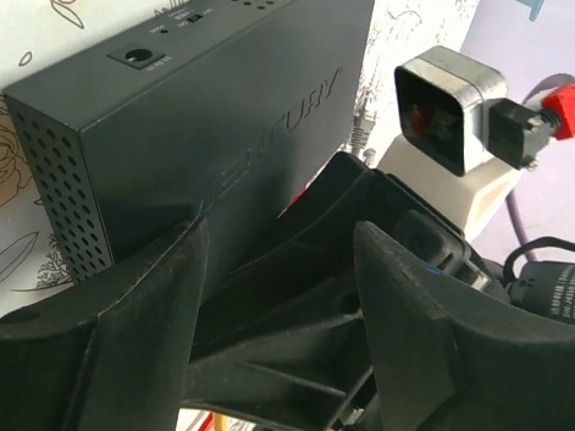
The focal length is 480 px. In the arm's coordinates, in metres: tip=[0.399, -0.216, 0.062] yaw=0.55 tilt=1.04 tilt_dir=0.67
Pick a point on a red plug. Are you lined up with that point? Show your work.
Red plug: pixel (565, 100)
Going straight down, the gripper lands at: (215, 200)
Offset right in the image ≈ 0.099 m
Offset up in the image ≈ 0.013 m
Image right, in the arm's axes = (cos(yaw), sin(yaw)) = (cos(0.55), sin(0.55)) = (0.853, 0.523)
Image up, in the arm's axes = (-sin(yaw), cos(yaw)) = (-0.523, 0.853)
Move = offset right × image right + offset up × image up = 0.099 × (0.853, 0.523) + 0.013 × (-0.523, 0.853) = (0.078, 0.063) m
New position = tip + move = (0.399, -0.216) + (0.078, 0.063) = (0.477, -0.153) m
Length of the move = √(0.078² + 0.063²) = 0.100 m
Lined up (within 0.02 m)? 0.100 ≥ 0.02, so no
